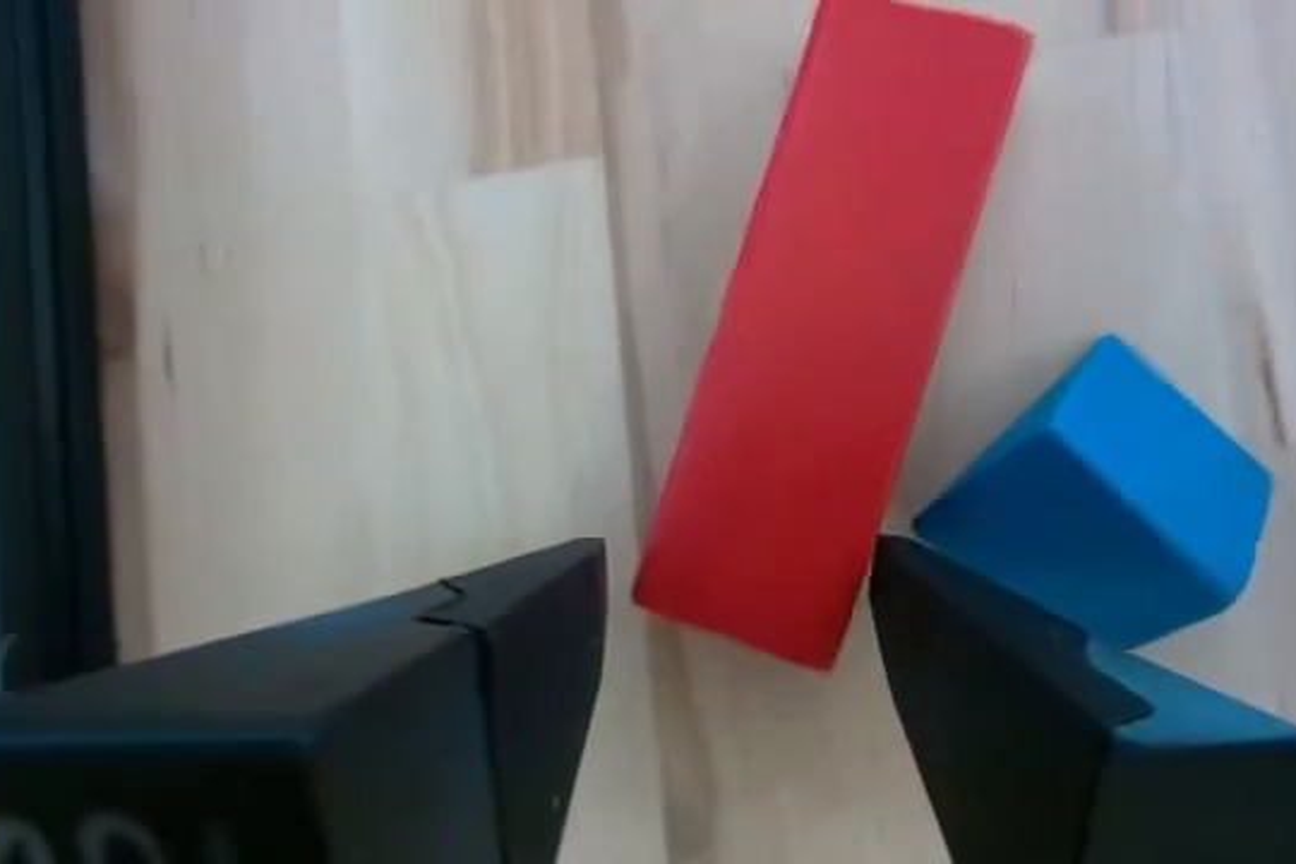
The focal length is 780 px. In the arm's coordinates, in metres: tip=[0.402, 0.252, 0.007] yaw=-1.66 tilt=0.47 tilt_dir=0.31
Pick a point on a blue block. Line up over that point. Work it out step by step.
Blue block: at (1105, 507)
Where the gripper would land: (739, 575)
Error right in the image ~ 0.045 m
Error up in the image ~ 0.009 m
Image right, in the arm's axes = (cos(yaw), sin(yaw)) = (cos(-1.66), sin(-1.66)) = (-0.089, -0.996)
Image up, in the arm's axes = (-sin(yaw), cos(yaw)) = (0.996, -0.089)
Move = error right * image right + error up * image up = 0.045 * (-0.089, -0.996) + 0.009 * (0.996, -0.089) = (0.005, -0.046) m
Target = tip + move = (0.402, 0.252) + (0.005, -0.046) = (0.407, 0.206) m
Distance to move = sqrt(0.005**2 + (-0.046)**2) = 0.046 m
Lined up before moving (within 0.02 m)? 0.046 >= 0.02, so no
